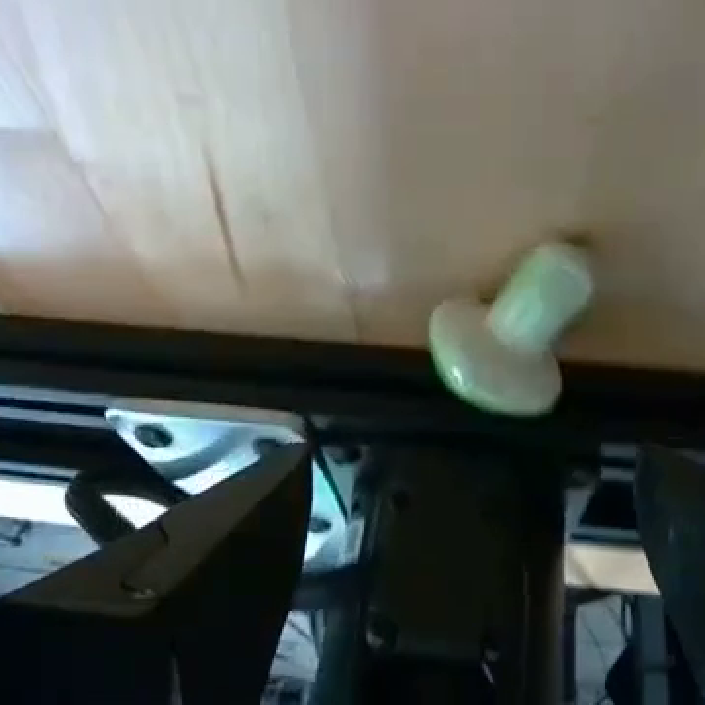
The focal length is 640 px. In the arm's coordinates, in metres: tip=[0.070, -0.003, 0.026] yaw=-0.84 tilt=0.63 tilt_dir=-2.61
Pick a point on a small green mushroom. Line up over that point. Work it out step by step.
Small green mushroom: at (514, 333)
Spot straight below the gripper: (495, 335)
Error right in the picture: about 0.003 m
Error up in the picture: about 0.000 m
Picture right, in the arm's axes = (cos(yaw), sin(yaw)) = (cos(-0.84), sin(-0.84)) = (0.667, -0.745)
Picture up, in the arm's axes = (-sin(yaw), cos(yaw)) = (0.745, 0.667)
Move = error right * picture right + error up * picture up = 0.003 * (0.667, -0.745) + 0.000 * (0.745, 0.667) = (0.002, -0.002) m
Target = tip + move = (0.070, -0.003) + (0.002, -0.002) = (0.072, -0.005) m
Distance to move = sqrt(0.002^2 + (-0.002)^2) = 0.003 m
Lined up to begin with (within 0.02 m)? 0.003 < 0.02, so yes
